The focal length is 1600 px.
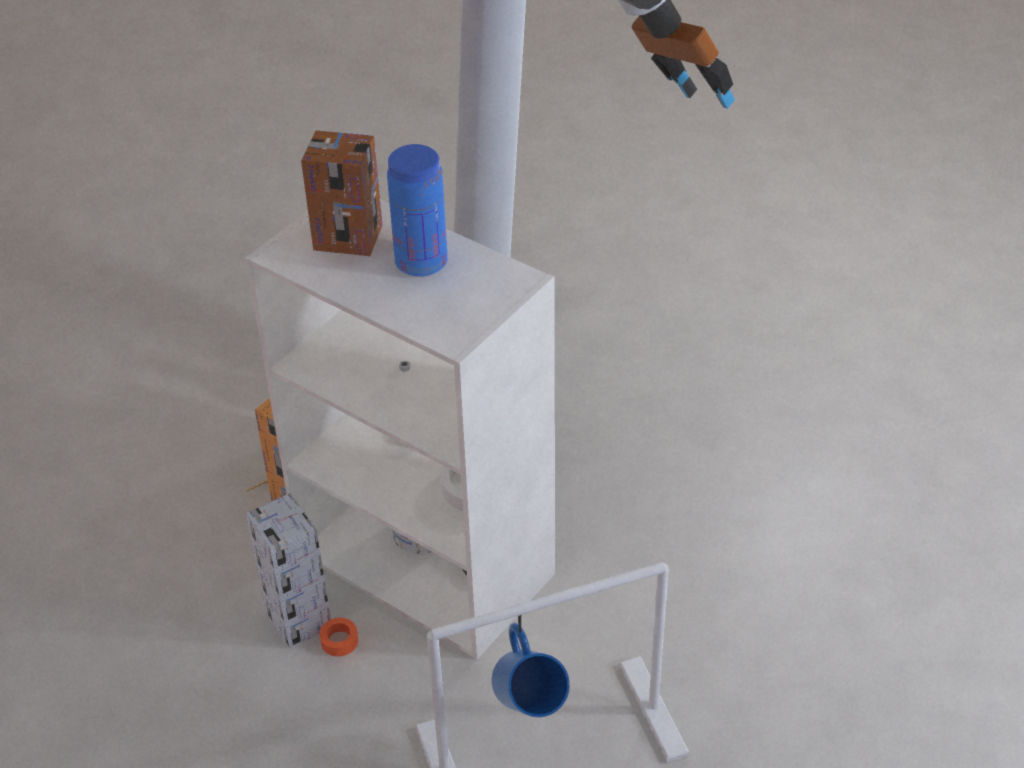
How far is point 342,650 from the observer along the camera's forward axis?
7.060ft

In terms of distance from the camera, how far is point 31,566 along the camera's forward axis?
228.6cm

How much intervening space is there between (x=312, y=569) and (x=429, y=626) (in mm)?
193

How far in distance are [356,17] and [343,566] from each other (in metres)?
1.501

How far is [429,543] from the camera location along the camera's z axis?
6.745 ft

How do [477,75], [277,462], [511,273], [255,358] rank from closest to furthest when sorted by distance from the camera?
1. [511,273]
2. [477,75]
3. [277,462]
4. [255,358]

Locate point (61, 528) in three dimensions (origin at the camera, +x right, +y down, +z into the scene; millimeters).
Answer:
(-659, 211, 2337)

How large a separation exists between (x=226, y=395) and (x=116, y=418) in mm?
173

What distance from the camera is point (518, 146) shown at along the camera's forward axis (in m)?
3.006

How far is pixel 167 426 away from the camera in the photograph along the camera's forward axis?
248.5 cm

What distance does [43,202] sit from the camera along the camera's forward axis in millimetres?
2910

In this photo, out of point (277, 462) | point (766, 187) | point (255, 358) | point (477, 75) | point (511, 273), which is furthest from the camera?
point (766, 187)

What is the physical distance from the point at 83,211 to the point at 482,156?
1.077 metres

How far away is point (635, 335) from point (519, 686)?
834mm

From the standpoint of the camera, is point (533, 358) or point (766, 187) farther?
point (766, 187)

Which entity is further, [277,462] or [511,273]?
[277,462]

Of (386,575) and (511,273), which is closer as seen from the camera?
(511,273)

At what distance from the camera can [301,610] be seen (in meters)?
2.135

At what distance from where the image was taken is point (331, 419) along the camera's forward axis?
220.9 cm

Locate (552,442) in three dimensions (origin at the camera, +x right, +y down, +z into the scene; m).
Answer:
(0.052, 0.076, 2.067)

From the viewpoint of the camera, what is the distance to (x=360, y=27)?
3.325 meters

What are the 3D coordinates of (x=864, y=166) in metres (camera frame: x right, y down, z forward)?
(0.648, -0.400, 2.938)

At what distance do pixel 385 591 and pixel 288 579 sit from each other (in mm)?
189
